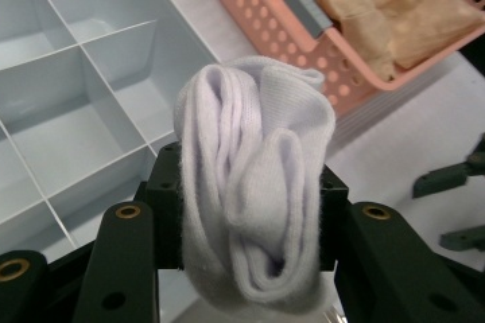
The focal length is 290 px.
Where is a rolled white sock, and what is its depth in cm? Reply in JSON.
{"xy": [255, 175], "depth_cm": 6.9}
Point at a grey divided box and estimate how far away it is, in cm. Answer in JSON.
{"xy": [18, 100], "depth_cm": 18.8}
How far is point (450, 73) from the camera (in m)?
0.401
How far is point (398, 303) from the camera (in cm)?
4.8
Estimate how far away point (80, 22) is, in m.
0.256
